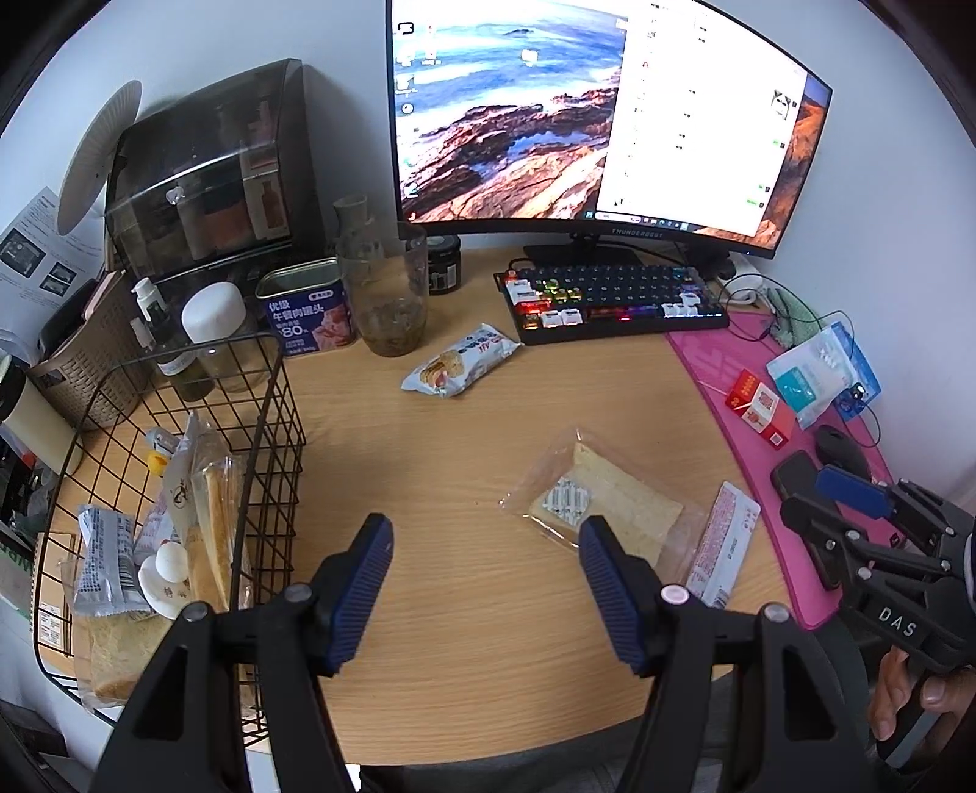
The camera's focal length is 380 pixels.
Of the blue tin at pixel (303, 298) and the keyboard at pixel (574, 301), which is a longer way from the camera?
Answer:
keyboard
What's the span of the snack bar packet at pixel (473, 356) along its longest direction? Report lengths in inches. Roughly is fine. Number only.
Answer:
4
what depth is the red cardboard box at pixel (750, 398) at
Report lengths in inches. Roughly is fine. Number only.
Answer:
13
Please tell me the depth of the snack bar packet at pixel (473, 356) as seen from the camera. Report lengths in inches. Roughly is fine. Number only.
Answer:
14
